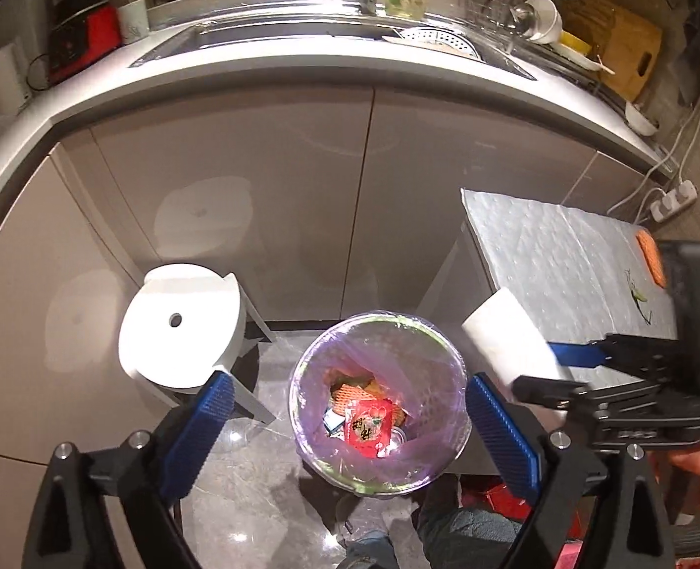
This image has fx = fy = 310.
* **estimated 3D distance, the red packet at (370,425) to the table at (568,267):** 429 millimeters
* **estimated 3D distance, point (125,399) to the white stool at (176,331):** 234 millimeters
* **estimated 3D distance, point (193,344) to the trash bin at (305,450):** 322 millimeters
* **estimated 3D distance, point (297,228) to point (388,243):** 193 millimeters
